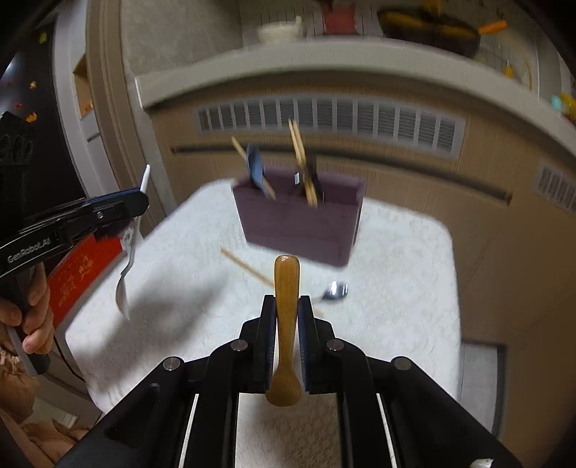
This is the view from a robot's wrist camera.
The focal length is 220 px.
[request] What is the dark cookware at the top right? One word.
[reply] Pan
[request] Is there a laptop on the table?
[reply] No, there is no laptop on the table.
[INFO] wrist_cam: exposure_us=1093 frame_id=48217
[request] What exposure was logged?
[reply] 1093 microseconds
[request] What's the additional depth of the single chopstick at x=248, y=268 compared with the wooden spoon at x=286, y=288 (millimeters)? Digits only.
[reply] 248
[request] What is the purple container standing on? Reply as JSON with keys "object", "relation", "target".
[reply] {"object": "purple container", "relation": "on", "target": "white table"}
